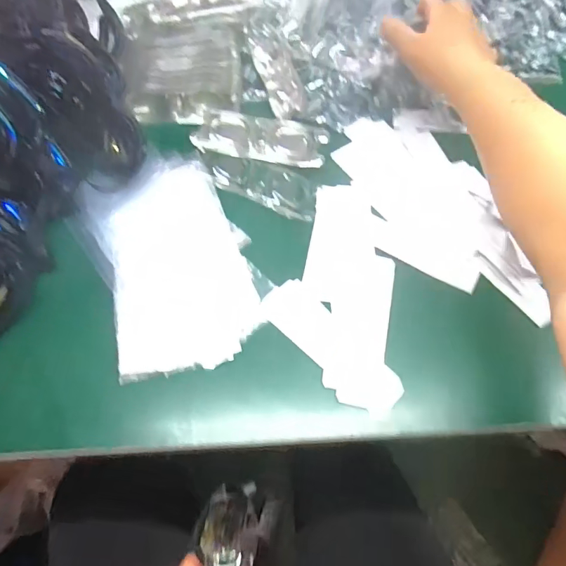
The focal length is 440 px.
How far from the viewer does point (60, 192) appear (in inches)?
18.34

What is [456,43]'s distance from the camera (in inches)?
16.24

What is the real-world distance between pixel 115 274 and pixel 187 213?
9.9 centimetres

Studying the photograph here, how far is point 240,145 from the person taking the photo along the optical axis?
515mm

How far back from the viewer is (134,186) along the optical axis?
49.0 cm

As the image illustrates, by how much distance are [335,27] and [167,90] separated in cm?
25.7

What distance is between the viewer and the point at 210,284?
0.422 metres

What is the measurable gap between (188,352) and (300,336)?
0.099m

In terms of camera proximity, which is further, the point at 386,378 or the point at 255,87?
the point at 255,87

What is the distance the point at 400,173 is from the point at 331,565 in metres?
0.482

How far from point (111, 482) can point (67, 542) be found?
7.2 centimetres

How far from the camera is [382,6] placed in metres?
0.623

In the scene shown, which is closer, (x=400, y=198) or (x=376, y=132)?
(x=400, y=198)

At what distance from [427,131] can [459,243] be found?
163mm

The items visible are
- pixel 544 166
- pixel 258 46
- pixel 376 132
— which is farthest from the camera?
pixel 258 46

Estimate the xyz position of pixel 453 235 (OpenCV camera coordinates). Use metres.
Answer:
(0.172, -0.048, 0.445)

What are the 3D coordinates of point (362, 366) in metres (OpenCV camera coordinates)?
(0.068, 0.071, 0.378)

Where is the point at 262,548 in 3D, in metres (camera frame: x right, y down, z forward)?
(-0.025, 0.332, 0.555)

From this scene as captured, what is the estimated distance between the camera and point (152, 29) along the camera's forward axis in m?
0.590

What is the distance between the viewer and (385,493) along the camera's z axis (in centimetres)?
57.1

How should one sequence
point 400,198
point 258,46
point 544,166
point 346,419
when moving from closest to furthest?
point 544,166
point 346,419
point 400,198
point 258,46

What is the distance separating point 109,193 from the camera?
19.02 inches
